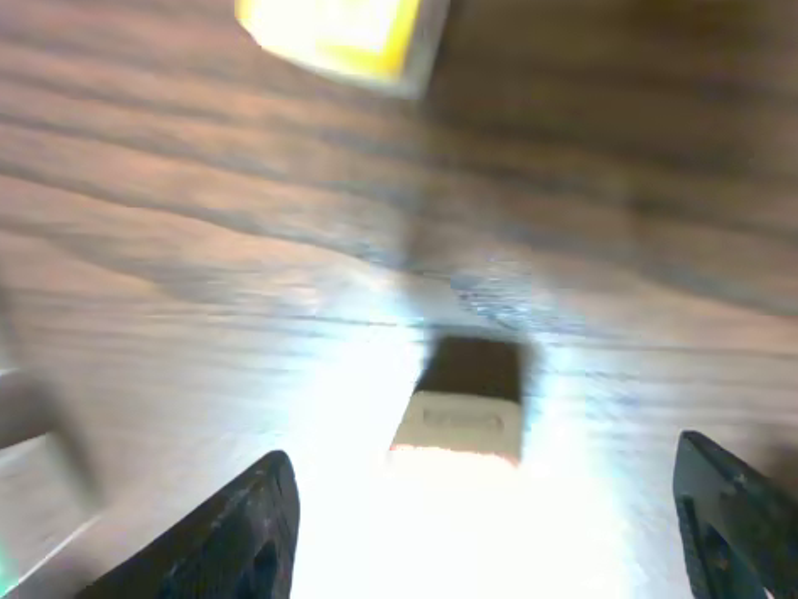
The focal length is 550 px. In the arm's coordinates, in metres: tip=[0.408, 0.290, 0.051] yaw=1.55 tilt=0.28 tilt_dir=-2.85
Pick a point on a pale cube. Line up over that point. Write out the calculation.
Pale cube: pixel (464, 405)
Spot straight below the gripper: (485, 419)
Error right in the picture: about -0.006 m
Error up in the picture: about -0.001 m
Picture right, in the arm's axes = (cos(yaw), sin(yaw)) = (cos(1.55), sin(1.55)) = (0.021, 1.000)
Picture up, in the arm's axes = (-sin(yaw), cos(yaw)) = (-1.000, 0.021)
Move = error right * picture right + error up * picture up = -0.006 * (0.021, 1.000) + (-0.001) * (-1.000, 0.021) = (0.001, -0.006) m
Goal = tip + move = (0.408, 0.290) + (0.001, -0.006) = (0.409, 0.284) m
Length of the move = sqrt(0.001^2 + (-0.006)^2) = 0.006 m
Lined up to begin with (within 0.02 m)? 0.006 < 0.02, so yes
